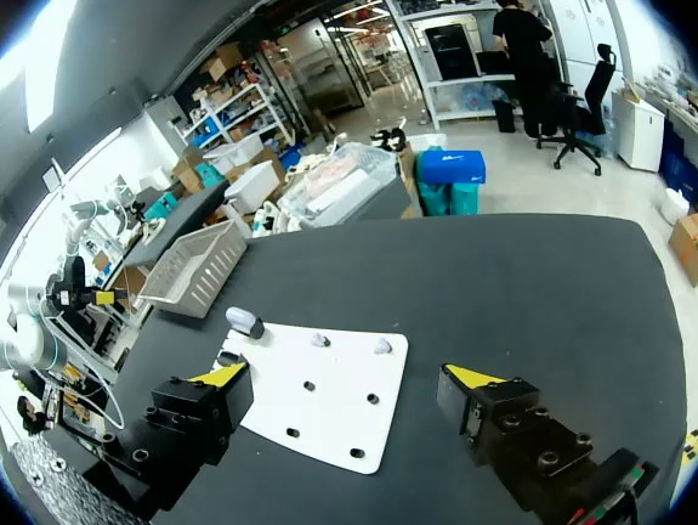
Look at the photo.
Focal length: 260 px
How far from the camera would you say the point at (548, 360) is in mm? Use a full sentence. The estimated depth of the point at (548, 360) from the camera is 189 millimeters.
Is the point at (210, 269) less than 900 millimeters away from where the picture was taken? yes
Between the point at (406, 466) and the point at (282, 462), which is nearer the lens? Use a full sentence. Comparing the point at (282, 462) with the point at (406, 466), the nearer to the camera is the point at (406, 466).
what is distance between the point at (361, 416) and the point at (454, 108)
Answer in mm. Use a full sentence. The straight-line distance between the point at (361, 416) and the point at (454, 108) is 3215 millimeters.
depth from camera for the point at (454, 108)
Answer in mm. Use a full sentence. Seen from the camera, the point at (454, 108) lies at a depth of 2443 millimeters.
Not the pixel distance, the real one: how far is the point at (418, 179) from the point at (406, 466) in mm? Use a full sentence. The direct distance between the point at (418, 179) and the point at (406, 466) works out to 1286 millimeters.
